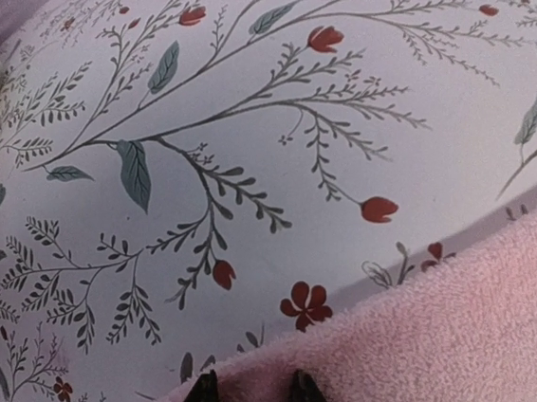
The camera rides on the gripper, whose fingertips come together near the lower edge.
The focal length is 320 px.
Q: Find the left/right offset of the pink towel @ [442, 365] relative to the tips of the gripper.
[A] right: 5.7 centimetres [B] left: 5.7 centimetres
A: [A]
Q: Wrist camera view: which way, up or down, to aim the gripper at the pink towel @ [442, 365]?
[A] down [B] up
A: [B]
Q: The pink towel @ [442, 365] is how far from the camera?
[A] 13.6 centimetres [B] 8.0 centimetres [C] 4.7 centimetres
A: [B]
